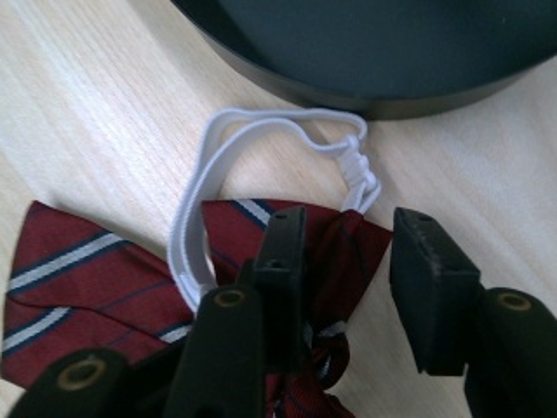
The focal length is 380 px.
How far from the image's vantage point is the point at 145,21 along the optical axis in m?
0.129

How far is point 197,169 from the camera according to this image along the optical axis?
0.411ft

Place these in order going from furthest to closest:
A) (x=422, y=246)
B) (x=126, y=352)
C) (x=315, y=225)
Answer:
(x=126, y=352)
(x=315, y=225)
(x=422, y=246)

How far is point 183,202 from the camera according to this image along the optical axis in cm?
12.4

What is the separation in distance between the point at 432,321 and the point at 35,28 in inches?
6.04

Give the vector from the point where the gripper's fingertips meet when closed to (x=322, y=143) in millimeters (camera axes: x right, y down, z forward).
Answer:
(-4, -30, 11)

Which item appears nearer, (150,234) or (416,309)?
(416,309)

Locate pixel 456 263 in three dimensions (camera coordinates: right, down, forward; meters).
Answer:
(0.034, 0.010, 0.069)

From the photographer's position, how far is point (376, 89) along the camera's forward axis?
118 millimetres

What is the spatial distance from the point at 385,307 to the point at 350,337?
0.049 feet

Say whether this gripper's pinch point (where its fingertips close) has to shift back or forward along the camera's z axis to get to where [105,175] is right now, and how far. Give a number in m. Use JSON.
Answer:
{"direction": "forward", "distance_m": 0.022}

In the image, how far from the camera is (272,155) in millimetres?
124

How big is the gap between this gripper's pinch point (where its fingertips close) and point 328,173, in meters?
0.023

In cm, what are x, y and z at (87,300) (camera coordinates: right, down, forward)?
(-6.3, 3.0, 13.1)

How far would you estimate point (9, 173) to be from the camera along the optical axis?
138mm

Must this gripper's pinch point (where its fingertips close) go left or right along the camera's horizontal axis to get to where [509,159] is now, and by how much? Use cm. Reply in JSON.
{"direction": "right", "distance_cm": 5.4}

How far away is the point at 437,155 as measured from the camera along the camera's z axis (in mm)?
116

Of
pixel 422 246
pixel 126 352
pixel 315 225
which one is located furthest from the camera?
pixel 126 352

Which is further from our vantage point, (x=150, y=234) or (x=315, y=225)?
(x=150, y=234)

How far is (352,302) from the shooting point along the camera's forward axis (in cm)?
10.9

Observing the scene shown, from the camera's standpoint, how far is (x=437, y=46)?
0.115 m

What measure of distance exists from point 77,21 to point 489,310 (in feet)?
0.489

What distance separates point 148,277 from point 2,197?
0.201 ft

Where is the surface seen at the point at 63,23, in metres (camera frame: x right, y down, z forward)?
(-0.072, -0.063, 0.133)

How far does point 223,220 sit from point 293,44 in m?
0.060

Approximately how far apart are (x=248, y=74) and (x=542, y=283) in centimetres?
11.2

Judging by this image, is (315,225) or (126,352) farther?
(126,352)
